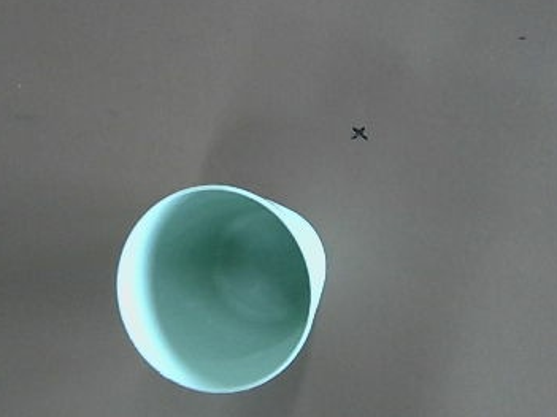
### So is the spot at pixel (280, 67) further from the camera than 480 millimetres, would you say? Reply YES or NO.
NO

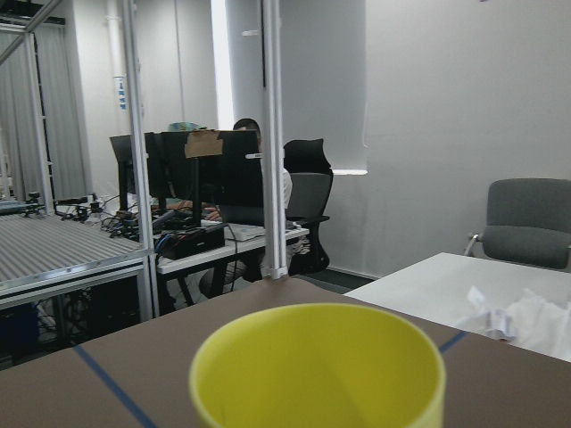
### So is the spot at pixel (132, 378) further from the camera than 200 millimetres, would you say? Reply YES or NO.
YES

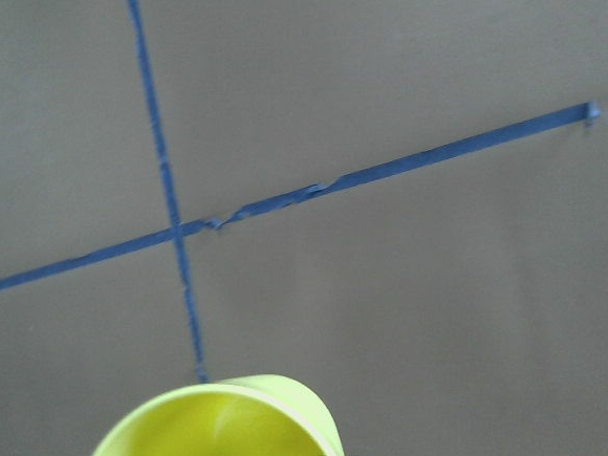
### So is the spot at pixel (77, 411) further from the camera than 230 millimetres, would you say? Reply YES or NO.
YES

